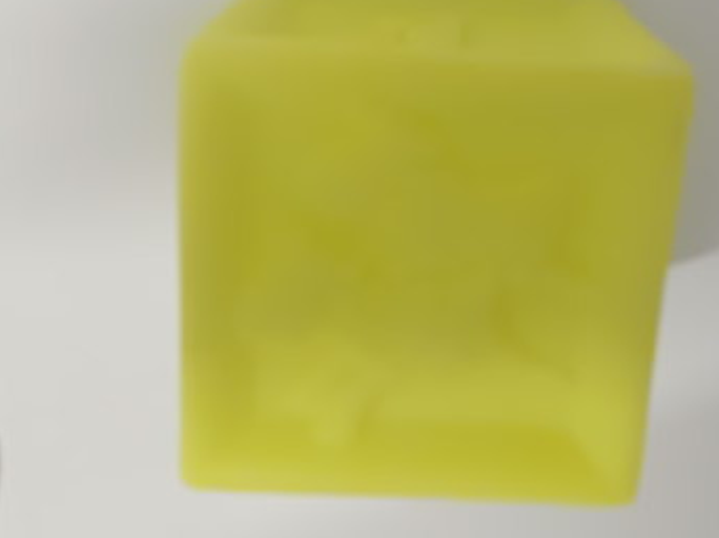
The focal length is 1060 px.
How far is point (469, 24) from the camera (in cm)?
13.0
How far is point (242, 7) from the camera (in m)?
0.13
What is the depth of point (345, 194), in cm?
11.5
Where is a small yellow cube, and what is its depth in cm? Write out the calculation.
Pixel: (432, 167)
Edge pixels: (182, 225), (669, 247)
Apparent size = sqrt((669 - 182)^2 + (247 - 225)^2) = 487 px
Real size ≈ 5.3 cm
Depth = focal length * real size / apparent size = 1060 * 5.3 / 487 = 11.5 cm
